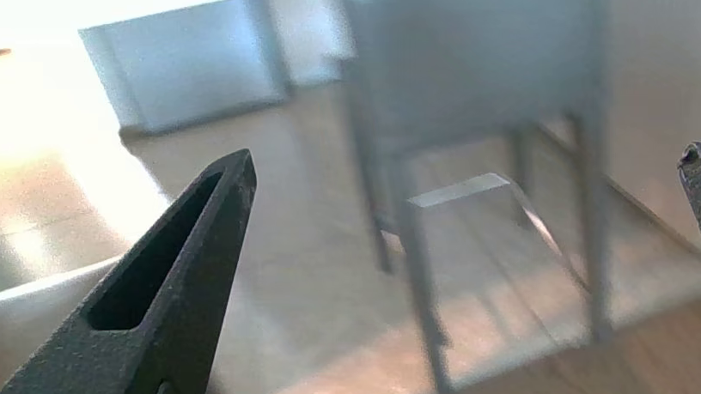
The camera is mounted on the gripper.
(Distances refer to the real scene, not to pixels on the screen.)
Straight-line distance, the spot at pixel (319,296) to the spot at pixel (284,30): 1.46 m.
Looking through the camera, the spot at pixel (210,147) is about 2.23 m away.
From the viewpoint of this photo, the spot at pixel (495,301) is 1.23 m away.
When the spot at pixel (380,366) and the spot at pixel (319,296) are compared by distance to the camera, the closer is the spot at pixel (380,366).
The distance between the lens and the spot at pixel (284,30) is 2.46 m.
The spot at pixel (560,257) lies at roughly 1.30 m from the camera.
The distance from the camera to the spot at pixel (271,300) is 1.41 m.
